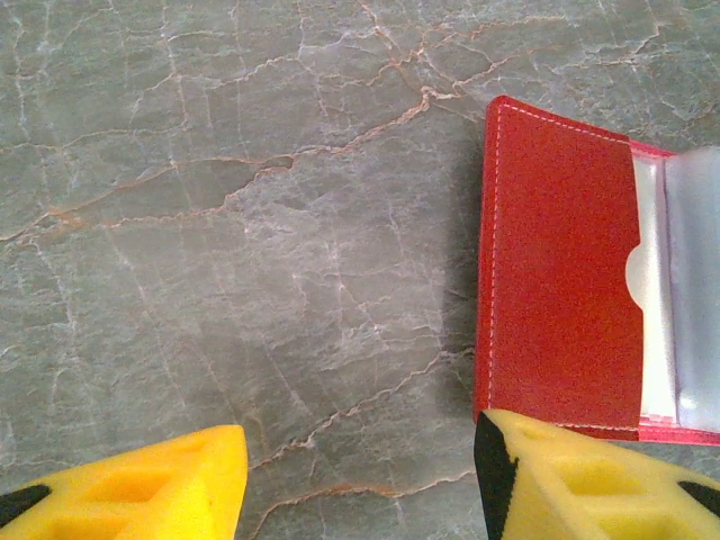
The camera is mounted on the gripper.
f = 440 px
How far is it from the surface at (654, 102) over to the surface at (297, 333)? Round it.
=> I'd say 16 centimeters.
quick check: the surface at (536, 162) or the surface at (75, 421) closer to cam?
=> The surface at (75, 421) is the nearer one.
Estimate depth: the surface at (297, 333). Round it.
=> 14 centimeters or so.
